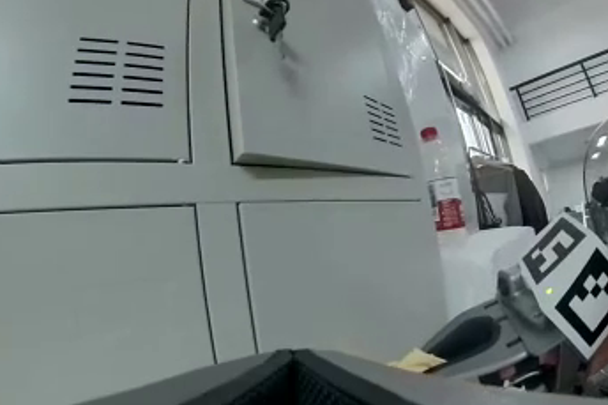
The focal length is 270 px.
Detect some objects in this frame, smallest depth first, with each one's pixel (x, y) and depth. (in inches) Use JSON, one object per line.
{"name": "gray metal locker", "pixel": [357, 278], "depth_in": 10.0}
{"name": "plastic bottle with red label", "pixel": [446, 198], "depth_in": 17.1}

